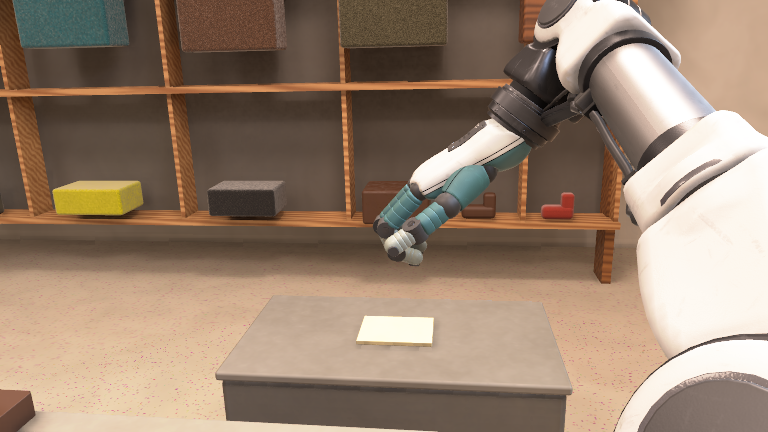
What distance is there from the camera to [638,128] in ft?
1.081

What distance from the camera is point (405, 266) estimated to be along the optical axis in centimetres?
421.7

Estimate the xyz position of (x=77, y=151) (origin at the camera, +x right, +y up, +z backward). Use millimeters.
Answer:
(-2245, 472, -4189)

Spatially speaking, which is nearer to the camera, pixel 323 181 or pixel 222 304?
pixel 222 304

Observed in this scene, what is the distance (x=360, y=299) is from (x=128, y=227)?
352.5cm

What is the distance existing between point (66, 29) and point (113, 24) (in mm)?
278

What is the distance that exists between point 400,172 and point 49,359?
2.350m

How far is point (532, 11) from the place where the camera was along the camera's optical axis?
3.198 metres

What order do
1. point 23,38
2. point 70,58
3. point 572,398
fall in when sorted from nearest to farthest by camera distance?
point 572,398
point 23,38
point 70,58

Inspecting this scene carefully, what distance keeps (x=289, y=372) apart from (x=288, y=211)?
96.46 inches

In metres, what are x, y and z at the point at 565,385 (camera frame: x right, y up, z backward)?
(0.496, -0.463, -1.563)

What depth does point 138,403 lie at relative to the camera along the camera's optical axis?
260.9cm

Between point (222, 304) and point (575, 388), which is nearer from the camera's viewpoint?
point (575, 388)

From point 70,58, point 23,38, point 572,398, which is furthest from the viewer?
point 70,58

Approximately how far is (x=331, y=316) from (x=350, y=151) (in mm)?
1901

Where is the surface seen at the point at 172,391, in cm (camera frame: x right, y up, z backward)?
(-99.7, -82.8, -269.7)

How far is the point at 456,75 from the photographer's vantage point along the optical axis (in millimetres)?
3734

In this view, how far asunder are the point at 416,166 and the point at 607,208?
1.273 metres

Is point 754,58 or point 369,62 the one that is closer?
point 369,62

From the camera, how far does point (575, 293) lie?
367.2 cm

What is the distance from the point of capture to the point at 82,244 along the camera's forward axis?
492.4cm

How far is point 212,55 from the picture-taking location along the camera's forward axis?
388.4 centimetres

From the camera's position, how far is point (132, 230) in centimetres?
495.7
